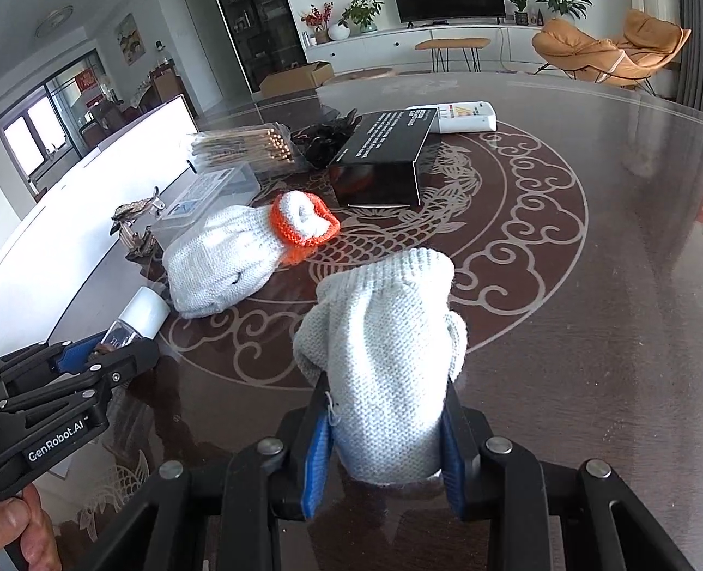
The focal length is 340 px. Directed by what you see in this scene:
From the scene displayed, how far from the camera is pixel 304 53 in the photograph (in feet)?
8.35

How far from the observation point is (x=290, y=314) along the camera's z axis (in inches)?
6.88

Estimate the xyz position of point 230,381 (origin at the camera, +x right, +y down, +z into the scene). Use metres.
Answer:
(-0.061, 0.047, 0.155)

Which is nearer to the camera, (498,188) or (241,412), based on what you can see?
(241,412)

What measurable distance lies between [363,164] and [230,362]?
13.5cm

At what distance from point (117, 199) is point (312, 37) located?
120.01 inches

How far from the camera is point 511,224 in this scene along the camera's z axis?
17.7 cm

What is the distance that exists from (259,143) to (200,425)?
216 mm

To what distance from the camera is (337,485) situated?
0.11m

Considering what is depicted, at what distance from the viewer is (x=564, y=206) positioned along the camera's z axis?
0.577ft

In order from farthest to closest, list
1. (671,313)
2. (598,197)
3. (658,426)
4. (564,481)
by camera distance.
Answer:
(598,197), (671,313), (658,426), (564,481)

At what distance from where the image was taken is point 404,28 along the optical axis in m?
2.17

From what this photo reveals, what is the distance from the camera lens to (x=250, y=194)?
0.27 metres

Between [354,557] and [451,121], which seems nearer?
[354,557]

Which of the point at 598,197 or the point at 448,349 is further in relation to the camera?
the point at 598,197

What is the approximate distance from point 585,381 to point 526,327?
3.6 centimetres

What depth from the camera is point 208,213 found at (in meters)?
0.23

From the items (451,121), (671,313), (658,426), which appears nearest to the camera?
(658,426)

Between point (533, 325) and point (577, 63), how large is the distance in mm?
1687

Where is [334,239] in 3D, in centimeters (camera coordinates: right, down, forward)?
(-1.0, -2.8, 20.8)

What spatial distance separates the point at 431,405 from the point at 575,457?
6.4 cm

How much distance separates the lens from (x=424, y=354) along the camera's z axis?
0.09 m

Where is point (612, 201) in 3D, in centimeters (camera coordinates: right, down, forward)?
(17.0, -5.8, 16.8)
